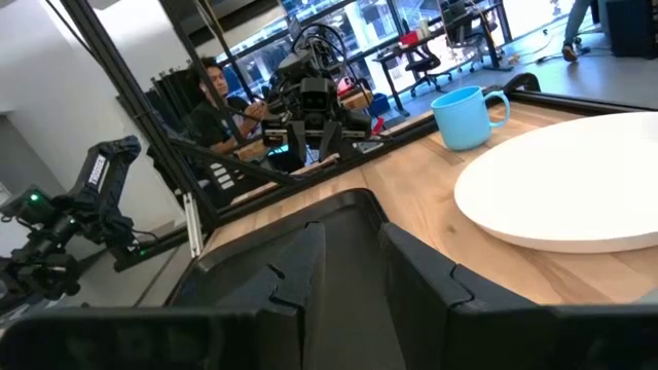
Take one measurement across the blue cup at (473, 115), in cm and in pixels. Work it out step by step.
Physical size ≈ 10.7 cm
Edges: (464, 87), (482, 143)
Size in pixels = √((482 - 464)² + (143 - 87)²) = 59 px
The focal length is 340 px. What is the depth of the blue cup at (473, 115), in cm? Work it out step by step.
Depth = focal length · physical size / size in pixels = 340 · 10.7 / 59 = 61.7 cm
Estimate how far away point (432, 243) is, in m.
0.402
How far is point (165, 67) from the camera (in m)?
3.431
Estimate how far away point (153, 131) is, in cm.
73.4
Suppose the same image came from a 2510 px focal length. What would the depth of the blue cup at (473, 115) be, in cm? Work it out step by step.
Depth = focal length · physical size / size in pixels = 2510 · 10.7 / 59 = 455.2 cm
